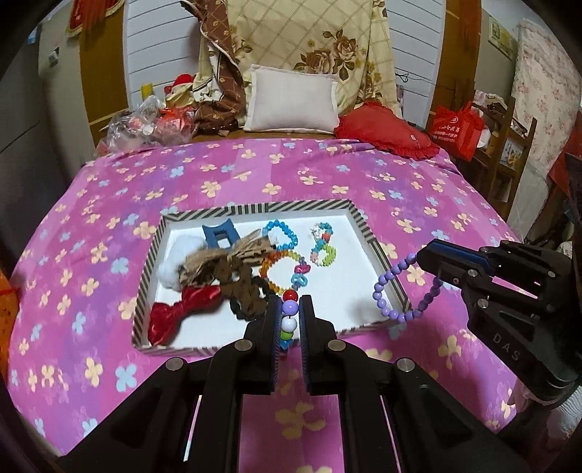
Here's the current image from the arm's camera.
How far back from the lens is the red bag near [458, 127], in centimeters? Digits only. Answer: 85.8
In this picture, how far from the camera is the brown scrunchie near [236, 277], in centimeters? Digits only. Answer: 28.0
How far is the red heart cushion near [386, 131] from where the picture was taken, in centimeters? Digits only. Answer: 70.6
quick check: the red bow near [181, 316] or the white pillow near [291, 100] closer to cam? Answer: red bow
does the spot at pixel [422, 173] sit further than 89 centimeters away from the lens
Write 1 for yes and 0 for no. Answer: 0
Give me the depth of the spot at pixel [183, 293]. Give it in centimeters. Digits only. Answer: 25.9
